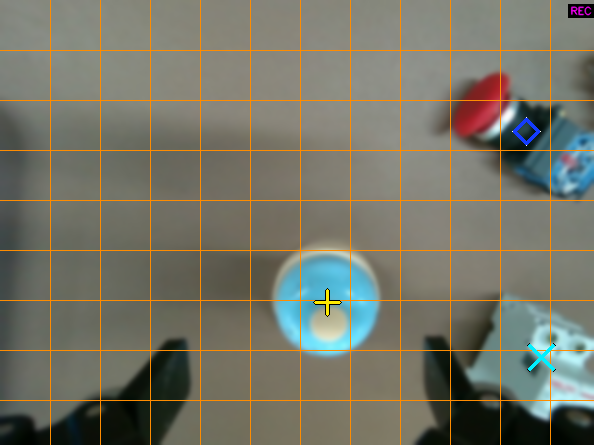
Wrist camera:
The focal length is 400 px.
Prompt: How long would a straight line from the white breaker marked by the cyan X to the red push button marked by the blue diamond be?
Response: Best guess: 12.0cm.

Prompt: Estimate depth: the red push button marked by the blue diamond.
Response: 20.6cm.

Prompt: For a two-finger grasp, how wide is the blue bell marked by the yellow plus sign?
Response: Around 6.0cm, I'd say.

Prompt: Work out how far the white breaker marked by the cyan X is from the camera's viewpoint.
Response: 21.0cm from the camera.

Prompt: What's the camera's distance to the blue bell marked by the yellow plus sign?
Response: Around 21.2cm.

